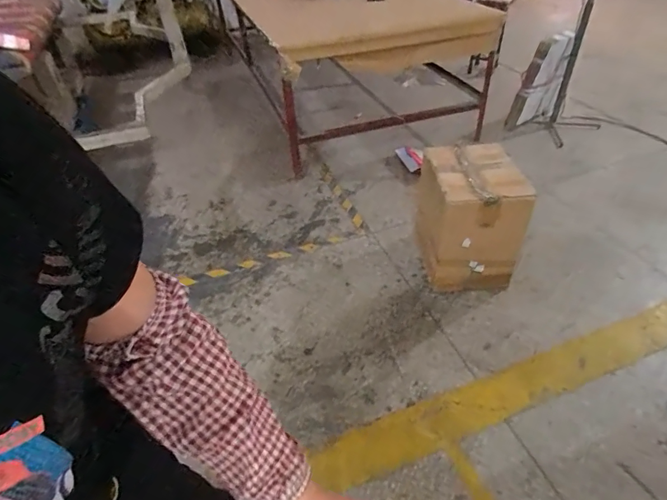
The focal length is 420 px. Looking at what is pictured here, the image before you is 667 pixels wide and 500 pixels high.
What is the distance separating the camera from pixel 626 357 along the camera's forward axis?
60.39 inches

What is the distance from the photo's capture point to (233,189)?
243.0cm

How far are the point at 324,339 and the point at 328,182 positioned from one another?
1109 mm

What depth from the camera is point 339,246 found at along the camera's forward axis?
1.993 meters

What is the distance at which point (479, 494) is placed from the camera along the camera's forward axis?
45.50 inches

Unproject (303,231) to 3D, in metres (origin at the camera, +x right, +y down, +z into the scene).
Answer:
(-0.151, -0.095, 2.135)

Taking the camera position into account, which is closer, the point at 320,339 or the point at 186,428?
the point at 186,428

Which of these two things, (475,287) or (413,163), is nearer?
(475,287)

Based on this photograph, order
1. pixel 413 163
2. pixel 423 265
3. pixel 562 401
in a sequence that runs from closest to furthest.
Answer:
pixel 562 401, pixel 423 265, pixel 413 163

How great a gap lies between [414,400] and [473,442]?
0.210 metres

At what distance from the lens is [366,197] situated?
2442 mm

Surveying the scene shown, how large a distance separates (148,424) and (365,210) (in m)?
2.027

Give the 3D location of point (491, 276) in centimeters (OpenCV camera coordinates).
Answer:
(63.2, 10.7, 165.8)

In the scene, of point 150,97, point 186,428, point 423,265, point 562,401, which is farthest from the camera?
point 150,97

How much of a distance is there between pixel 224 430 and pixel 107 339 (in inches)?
5.59

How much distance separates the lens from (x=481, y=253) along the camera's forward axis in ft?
5.326

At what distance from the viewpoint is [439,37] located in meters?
2.242

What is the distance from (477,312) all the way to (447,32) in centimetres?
157.0

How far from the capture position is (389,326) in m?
1.612

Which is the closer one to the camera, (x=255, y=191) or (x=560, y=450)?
(x=560, y=450)

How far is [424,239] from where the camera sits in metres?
1.987

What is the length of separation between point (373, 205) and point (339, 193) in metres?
0.207

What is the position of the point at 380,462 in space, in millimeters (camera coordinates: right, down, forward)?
(141, 631, 1237)
